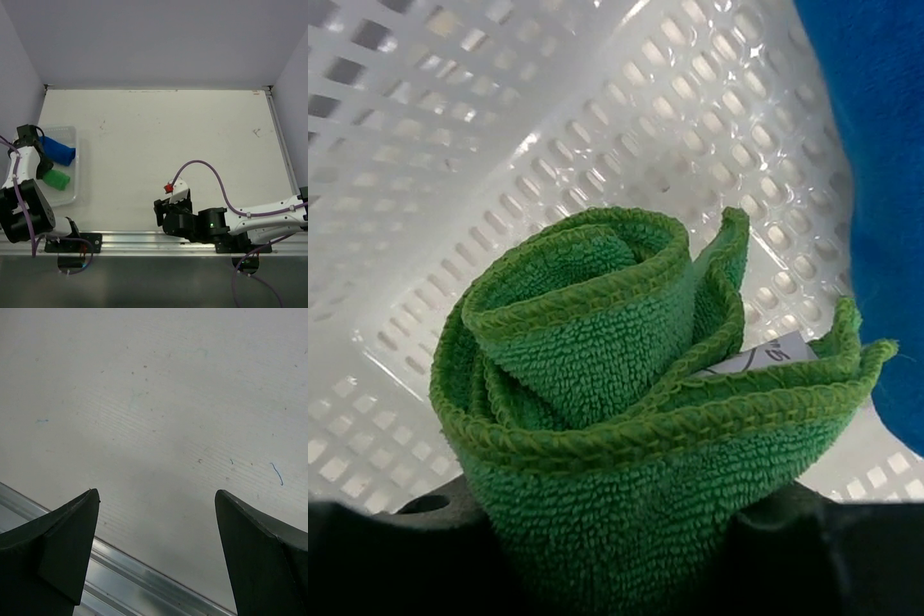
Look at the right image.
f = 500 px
measured depth of the surface at (813, 298) (mm): 194
the surface at (502, 492) camera range (mm): 67
range the surface at (502, 492) to the surface at (374, 470) (mm): 170
distance between the surface at (320, 182) and the surface at (813, 298) (mm): 169
depth at the surface at (320, 182) (mm): 143
